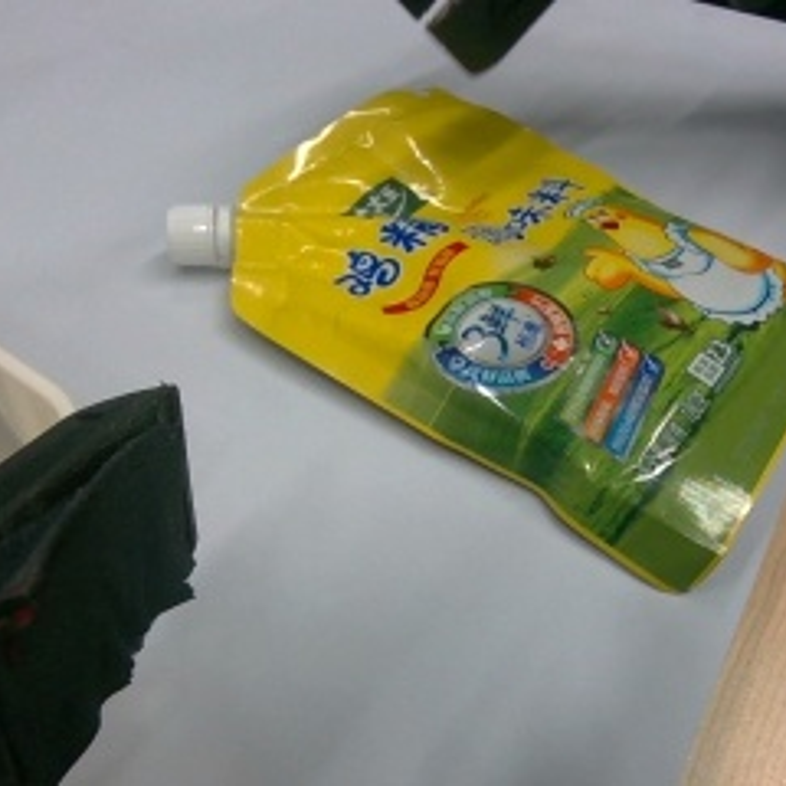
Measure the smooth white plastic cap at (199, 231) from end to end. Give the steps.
True span: about 2.0 cm
Opposite edges: (199, 204), (199, 266)
Span in pixels = 266 - 204 = 62 px
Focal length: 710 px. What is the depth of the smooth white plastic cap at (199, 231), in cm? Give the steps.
Distance from the camera = focal length * true span / span in pixels = 710 * 2.0 / 62 = 22.9 cm
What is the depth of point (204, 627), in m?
0.15
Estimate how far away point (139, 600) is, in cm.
7.3
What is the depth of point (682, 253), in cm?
22.4
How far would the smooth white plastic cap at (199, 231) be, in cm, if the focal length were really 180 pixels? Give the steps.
Distance from the camera = focal length * true span / span in pixels = 180 * 2.0 / 62 = 5.8 cm
